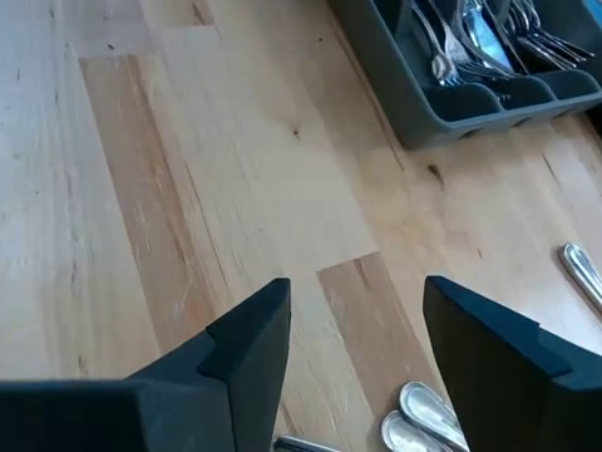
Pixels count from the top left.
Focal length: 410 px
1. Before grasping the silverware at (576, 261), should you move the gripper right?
Yes.
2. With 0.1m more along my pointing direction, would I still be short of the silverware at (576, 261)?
Yes.
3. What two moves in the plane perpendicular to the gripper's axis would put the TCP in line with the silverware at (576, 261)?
Right: 0.177m / down: 0.074m.
